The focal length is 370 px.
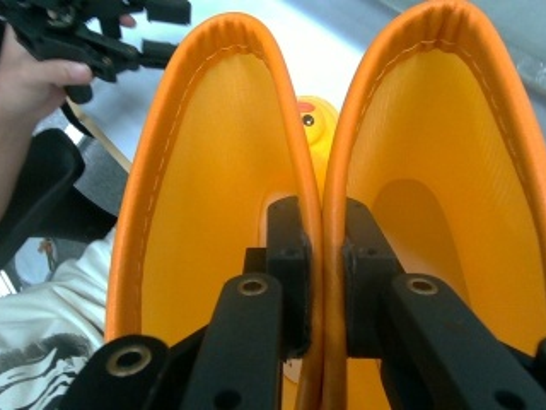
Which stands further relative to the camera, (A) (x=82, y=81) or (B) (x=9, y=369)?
(B) (x=9, y=369)

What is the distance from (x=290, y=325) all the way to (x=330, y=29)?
0.344 m

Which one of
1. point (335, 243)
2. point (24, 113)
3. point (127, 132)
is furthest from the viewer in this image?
point (127, 132)

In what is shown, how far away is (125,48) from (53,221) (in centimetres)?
33.1

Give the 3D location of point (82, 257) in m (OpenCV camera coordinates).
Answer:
(-0.255, 0.070, 0.502)

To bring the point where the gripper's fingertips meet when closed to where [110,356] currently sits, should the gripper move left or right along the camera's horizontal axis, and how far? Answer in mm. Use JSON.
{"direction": "left", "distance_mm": 37}

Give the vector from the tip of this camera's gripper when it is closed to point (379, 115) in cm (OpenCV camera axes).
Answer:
(3.5, -4.6, 5.1)

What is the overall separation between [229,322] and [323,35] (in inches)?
13.98

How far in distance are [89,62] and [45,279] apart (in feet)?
4.062

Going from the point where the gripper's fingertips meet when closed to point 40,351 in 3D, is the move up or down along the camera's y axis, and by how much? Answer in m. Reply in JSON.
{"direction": "down", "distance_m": 0.150}

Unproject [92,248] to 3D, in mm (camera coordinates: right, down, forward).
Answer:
(-241, 58, 502)

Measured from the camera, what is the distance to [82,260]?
49.5 centimetres

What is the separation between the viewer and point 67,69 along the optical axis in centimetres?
30.0

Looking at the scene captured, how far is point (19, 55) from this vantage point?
0.997ft

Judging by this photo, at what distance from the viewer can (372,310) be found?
0.079m

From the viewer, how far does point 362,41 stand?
344 millimetres

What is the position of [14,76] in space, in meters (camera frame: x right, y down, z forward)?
(-0.214, -0.107, 0.311)

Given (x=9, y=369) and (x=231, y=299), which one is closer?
(x=231, y=299)

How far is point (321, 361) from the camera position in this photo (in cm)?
8.3

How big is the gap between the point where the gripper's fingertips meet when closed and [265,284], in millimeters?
44

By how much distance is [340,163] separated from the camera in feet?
0.327

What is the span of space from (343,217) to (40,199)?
486mm

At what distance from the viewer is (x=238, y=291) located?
0.070 metres

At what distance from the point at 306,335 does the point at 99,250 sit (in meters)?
0.478

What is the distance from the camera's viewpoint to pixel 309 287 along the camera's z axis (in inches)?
3.24

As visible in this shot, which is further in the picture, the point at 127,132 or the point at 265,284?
the point at 127,132

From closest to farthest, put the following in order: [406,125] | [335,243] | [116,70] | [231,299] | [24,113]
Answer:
1. [231,299]
2. [335,243]
3. [406,125]
4. [116,70]
5. [24,113]
